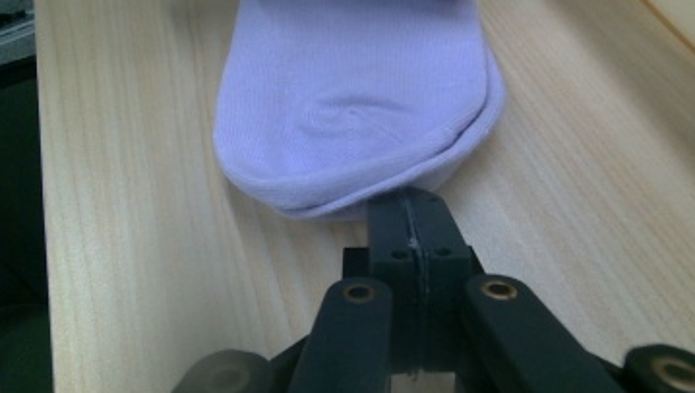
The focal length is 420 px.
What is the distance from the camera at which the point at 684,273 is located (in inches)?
3.97

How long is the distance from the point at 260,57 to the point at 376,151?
5.0 centimetres

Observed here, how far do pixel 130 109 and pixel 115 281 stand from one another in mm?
61

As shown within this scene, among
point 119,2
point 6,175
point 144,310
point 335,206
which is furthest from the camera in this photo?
point 6,175

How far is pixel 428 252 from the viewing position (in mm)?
70

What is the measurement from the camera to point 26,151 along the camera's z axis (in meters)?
0.280

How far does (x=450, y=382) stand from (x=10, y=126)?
1.075 feet

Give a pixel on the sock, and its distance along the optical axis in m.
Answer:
(351,84), 0.112 m

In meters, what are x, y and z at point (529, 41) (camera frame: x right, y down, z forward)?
(0.061, -0.052, 0.138)

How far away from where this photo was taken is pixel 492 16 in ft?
0.476

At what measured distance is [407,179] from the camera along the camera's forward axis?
9.1 centimetres

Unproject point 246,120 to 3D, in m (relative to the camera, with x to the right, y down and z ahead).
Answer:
(-0.025, -0.019, 0.107)

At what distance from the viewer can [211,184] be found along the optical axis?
131mm

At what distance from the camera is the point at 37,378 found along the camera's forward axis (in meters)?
0.183

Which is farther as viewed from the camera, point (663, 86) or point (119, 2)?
point (119, 2)

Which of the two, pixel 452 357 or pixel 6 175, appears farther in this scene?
pixel 6 175

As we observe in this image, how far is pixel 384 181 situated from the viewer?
0.091 m

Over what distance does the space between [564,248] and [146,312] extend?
0.113 metres
